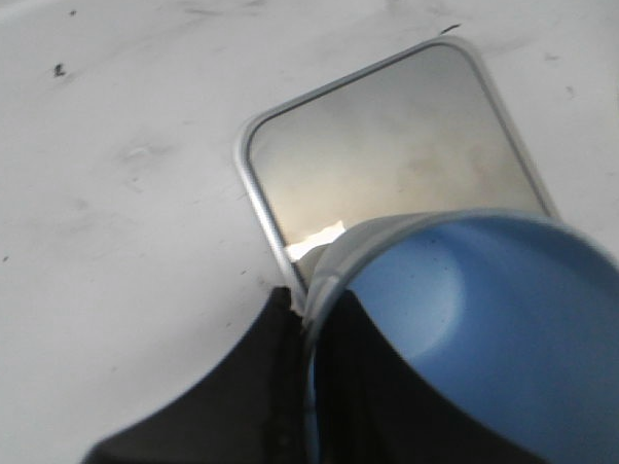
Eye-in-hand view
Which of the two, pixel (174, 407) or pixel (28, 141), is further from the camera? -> Pixel (28, 141)
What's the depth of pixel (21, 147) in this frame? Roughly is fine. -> About 0.29 metres
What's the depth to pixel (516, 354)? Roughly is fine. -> About 0.17 metres
